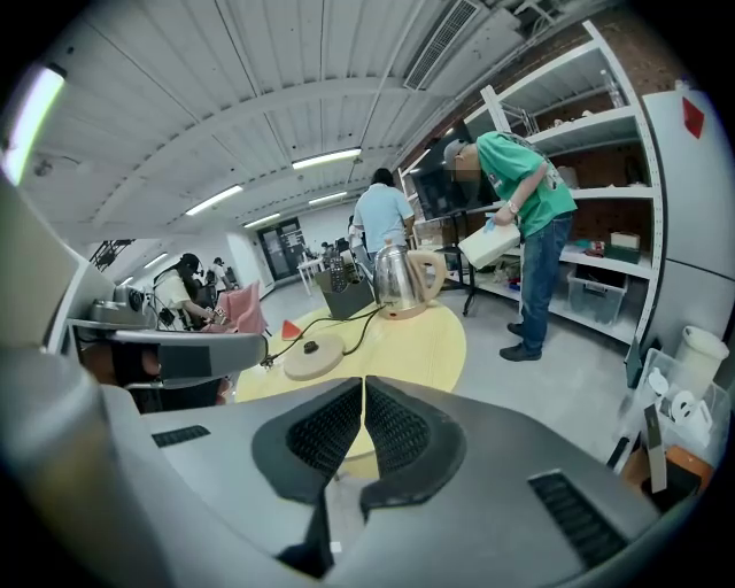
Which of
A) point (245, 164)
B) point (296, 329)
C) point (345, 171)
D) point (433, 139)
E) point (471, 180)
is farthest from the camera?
point (345, 171)

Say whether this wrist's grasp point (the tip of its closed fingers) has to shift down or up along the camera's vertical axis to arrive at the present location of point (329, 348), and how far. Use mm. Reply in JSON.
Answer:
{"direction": "down", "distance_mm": 85}

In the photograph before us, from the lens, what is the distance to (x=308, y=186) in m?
4.417

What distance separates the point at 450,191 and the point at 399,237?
72.0 cm

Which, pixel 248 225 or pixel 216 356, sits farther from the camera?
pixel 248 225

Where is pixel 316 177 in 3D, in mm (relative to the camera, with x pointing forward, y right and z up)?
(3974, -1250, 2939)

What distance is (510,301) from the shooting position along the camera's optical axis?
1.539 metres

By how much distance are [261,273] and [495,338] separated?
6182mm

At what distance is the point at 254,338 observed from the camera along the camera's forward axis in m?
0.112

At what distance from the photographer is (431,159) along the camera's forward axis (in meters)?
1.516

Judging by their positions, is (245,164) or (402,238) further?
(245,164)

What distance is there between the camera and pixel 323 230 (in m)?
5.070

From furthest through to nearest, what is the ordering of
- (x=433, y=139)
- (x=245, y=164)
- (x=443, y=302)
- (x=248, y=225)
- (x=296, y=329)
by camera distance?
1. (x=248, y=225)
2. (x=245, y=164)
3. (x=443, y=302)
4. (x=433, y=139)
5. (x=296, y=329)

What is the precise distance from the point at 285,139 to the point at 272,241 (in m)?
3.421

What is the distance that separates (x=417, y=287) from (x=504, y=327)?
136.4 centimetres

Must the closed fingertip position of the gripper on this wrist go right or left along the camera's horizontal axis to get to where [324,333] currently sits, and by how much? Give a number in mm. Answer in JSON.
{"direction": "left", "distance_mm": 111}

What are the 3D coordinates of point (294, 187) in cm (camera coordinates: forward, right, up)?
(416.2, -191.1, 280.4)

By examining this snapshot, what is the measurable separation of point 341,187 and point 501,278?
492.5cm

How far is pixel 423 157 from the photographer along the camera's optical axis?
5.420 feet

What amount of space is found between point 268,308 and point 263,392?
13.779 feet

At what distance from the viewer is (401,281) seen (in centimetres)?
45.4

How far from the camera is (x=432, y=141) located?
4.657 feet

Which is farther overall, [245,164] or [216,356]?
[245,164]

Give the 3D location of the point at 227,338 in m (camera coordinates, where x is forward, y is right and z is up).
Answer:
(0.095, -0.090, -0.032)

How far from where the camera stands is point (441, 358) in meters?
0.292

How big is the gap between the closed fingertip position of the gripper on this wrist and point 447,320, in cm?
36.2

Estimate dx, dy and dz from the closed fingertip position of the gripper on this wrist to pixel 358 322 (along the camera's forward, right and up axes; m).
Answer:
(0.414, -0.010, -0.045)
